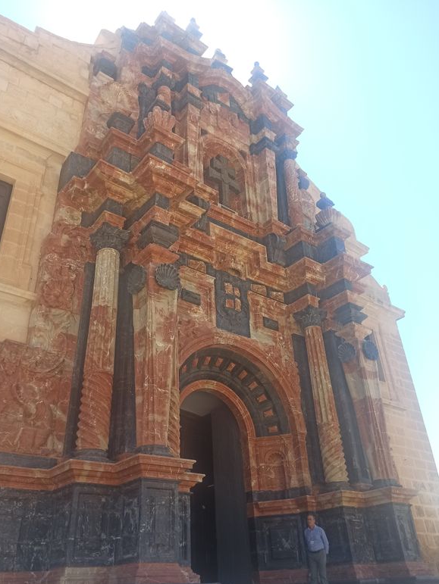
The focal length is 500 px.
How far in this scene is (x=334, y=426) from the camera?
10.7 metres

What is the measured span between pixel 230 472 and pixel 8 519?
5.22 metres

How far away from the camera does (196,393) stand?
1217cm

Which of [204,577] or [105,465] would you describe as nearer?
[105,465]

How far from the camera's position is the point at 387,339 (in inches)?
639

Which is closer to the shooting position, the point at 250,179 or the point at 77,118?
the point at 77,118

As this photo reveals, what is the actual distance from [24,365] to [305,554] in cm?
633

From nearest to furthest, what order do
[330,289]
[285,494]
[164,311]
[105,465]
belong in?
[105,465]
[164,311]
[285,494]
[330,289]

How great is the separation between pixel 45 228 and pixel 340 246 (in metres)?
7.24

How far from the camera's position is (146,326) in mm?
8326

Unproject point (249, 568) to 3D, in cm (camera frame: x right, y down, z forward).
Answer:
(60, 544, 978)

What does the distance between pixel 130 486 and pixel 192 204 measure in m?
6.03

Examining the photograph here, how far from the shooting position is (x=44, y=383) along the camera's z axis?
8.05 meters

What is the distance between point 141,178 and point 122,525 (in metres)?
6.03

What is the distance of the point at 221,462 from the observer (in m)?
11.2

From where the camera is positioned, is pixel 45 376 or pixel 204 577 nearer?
pixel 45 376

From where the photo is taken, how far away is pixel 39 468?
23.9 feet

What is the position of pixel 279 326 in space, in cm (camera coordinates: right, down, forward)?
(144, 84, 1197)

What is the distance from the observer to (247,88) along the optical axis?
16338mm

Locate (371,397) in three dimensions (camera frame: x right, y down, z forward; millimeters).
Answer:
(3341, 2321, 10984)

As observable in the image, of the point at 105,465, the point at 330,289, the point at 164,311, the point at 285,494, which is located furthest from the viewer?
the point at 330,289

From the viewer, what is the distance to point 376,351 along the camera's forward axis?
39.2ft

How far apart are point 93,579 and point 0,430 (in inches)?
97.5
